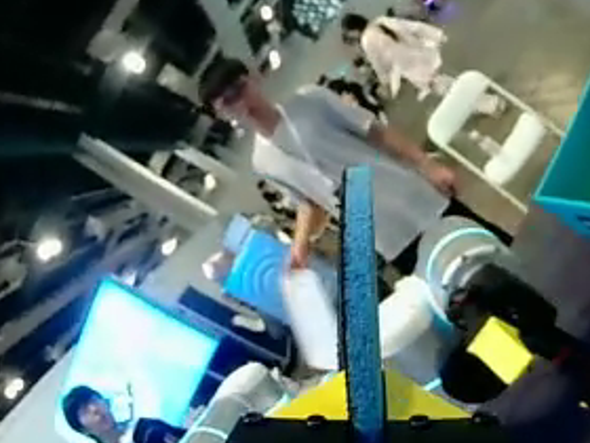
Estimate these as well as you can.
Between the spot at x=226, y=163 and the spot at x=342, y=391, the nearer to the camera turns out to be the spot at x=342, y=391.
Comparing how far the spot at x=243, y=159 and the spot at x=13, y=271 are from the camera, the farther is the spot at x=243, y=159.
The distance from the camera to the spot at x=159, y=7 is 6.2m.
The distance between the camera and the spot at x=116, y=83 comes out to 6.4m.
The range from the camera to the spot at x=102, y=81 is 6.2m.
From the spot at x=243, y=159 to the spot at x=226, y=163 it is 0.3m.
